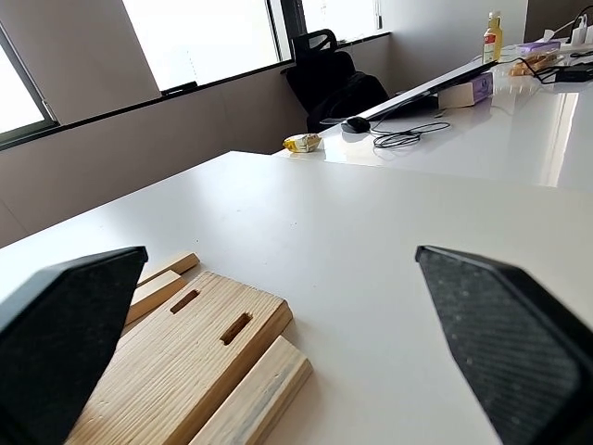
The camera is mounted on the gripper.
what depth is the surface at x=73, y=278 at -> 6.3 centimeters
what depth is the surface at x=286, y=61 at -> 172.6 centimeters
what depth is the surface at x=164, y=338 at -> 27.7 centimeters
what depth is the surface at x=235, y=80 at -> 157.1 centimeters
